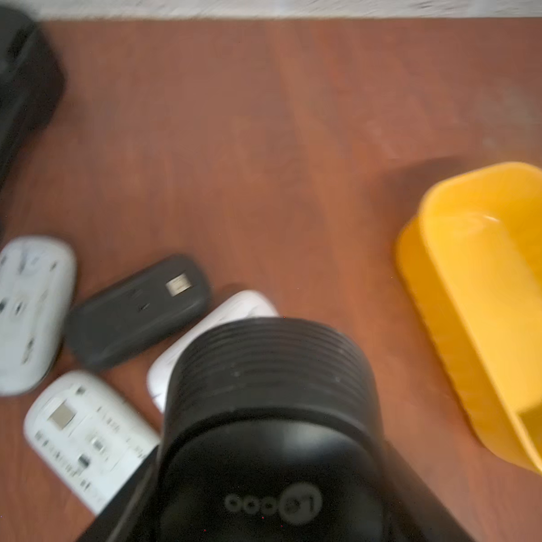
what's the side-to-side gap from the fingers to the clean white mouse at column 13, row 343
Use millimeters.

left 186 mm

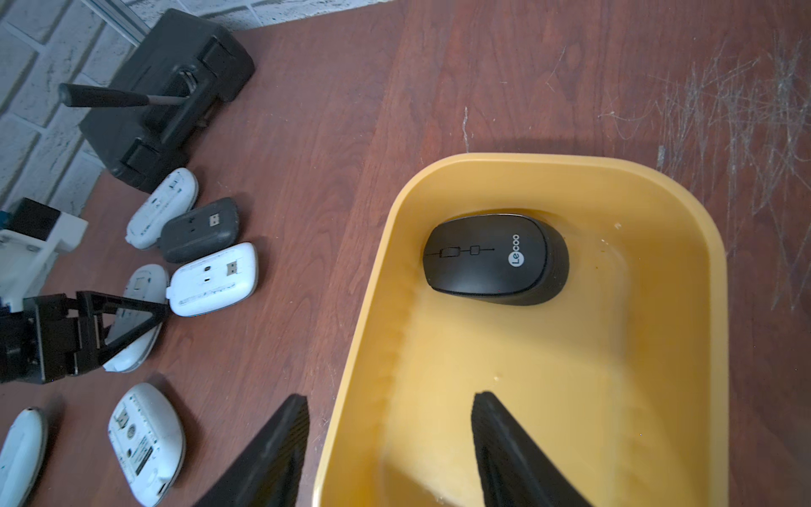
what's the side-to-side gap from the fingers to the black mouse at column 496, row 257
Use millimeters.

right 68 mm

